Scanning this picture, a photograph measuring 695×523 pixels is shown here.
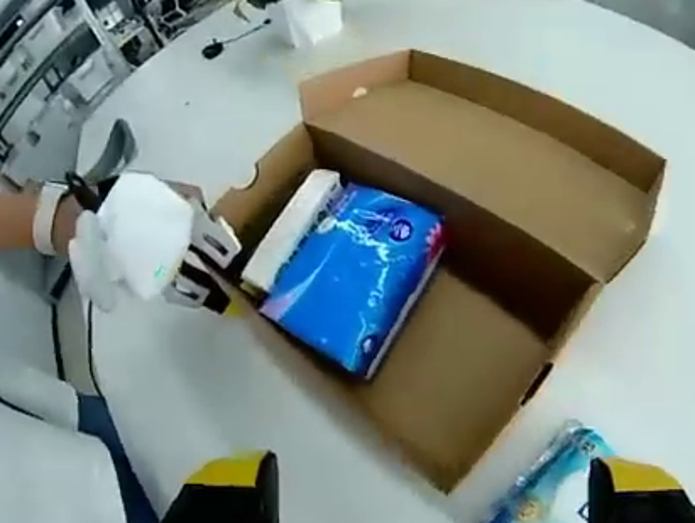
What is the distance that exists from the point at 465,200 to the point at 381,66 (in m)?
0.208

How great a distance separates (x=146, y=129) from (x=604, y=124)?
885mm

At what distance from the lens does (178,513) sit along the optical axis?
6.6cm

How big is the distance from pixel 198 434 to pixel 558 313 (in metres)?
0.346

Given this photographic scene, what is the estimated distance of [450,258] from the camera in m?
0.289

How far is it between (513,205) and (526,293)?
67 mm

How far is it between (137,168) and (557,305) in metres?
0.748

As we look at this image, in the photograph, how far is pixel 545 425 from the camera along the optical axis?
217mm

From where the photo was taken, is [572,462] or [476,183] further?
[476,183]

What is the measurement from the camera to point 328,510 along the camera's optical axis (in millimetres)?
238

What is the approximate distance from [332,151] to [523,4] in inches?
24.65

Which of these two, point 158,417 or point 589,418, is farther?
point 158,417

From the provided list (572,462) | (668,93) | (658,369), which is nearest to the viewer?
(572,462)

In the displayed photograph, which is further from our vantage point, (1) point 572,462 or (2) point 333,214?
(2) point 333,214

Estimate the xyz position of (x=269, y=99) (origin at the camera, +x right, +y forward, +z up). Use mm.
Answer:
(-143, 558, 278)

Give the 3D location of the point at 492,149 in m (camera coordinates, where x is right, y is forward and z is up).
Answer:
(0.116, 0.267, 0.096)

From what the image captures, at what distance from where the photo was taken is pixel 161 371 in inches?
14.17

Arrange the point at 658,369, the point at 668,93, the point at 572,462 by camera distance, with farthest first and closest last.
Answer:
1. the point at 668,93
2. the point at 658,369
3. the point at 572,462

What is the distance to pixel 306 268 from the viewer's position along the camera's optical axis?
0.275m

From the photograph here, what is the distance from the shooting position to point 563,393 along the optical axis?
223 millimetres

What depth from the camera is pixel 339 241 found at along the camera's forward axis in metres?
0.275

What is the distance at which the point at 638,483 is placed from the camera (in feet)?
0.184

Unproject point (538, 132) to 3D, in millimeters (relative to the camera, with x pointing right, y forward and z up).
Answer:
(172, 285, 127)
